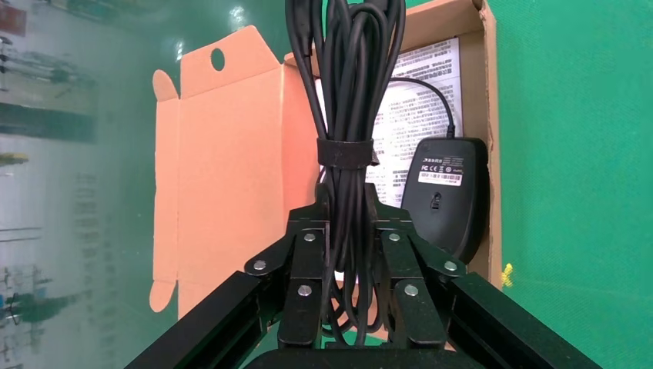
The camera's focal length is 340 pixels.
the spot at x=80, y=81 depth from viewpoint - 27.3in.
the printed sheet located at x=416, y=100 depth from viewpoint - 10.6in.
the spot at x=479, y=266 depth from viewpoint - 9.5in.
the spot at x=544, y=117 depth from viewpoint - 8.6in.
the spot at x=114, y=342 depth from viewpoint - 23.3in.
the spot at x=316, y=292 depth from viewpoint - 3.7in.
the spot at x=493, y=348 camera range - 3.5in.
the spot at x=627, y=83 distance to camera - 7.6in.
